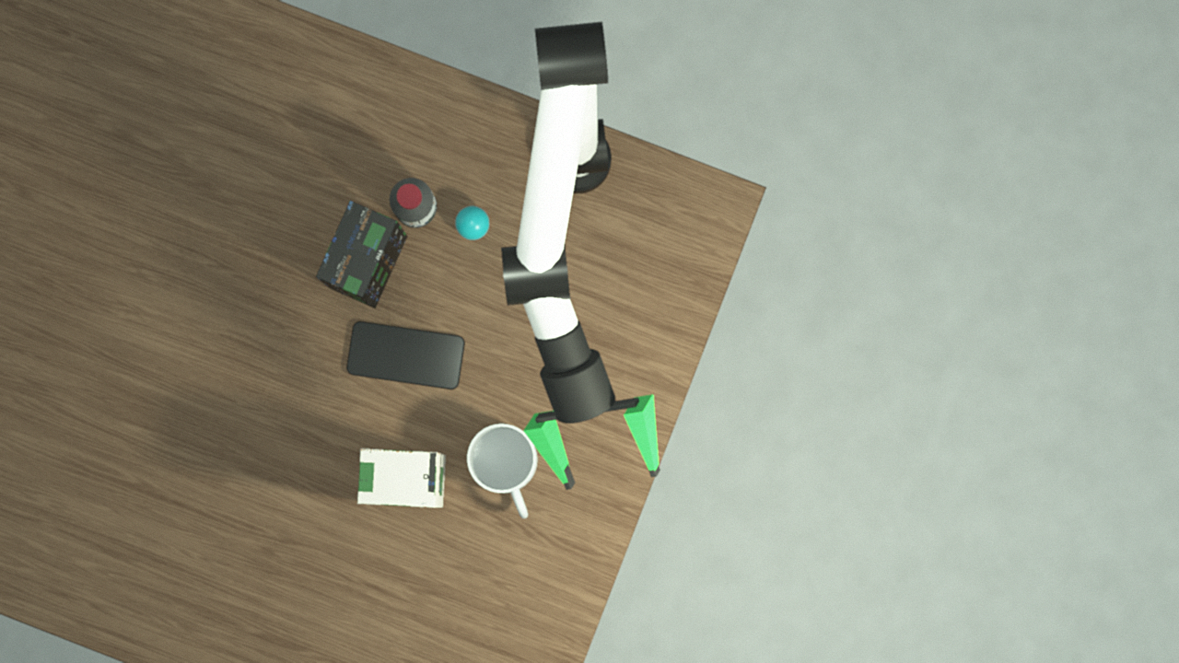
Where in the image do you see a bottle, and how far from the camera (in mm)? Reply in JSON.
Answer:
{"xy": [413, 203], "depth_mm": 3092}

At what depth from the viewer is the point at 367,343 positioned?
10.449ft

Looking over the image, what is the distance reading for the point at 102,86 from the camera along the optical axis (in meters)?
3.21

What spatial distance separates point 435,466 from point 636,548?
98.2cm

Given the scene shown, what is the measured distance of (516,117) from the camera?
126.47 inches

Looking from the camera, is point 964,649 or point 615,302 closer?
point 615,302

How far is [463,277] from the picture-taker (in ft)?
10.49

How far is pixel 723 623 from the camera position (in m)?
3.93

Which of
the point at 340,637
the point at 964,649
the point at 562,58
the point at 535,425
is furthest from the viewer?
the point at 964,649

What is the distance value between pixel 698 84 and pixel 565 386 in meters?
1.27

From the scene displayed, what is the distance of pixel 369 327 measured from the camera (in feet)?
10.45

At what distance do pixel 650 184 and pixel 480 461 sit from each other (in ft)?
1.35

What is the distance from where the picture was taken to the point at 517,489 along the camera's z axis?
3107mm

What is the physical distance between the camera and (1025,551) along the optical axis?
394.0 centimetres

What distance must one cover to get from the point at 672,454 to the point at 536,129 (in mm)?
1350

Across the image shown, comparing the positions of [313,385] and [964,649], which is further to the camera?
[964,649]

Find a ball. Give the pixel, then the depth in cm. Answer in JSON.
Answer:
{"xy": [472, 223], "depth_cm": 316.0}

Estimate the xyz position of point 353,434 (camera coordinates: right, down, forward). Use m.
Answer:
(-0.297, 0.129, 3.185)

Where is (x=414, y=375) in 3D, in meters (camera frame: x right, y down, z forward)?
(-0.221, 0.055, 3.182)
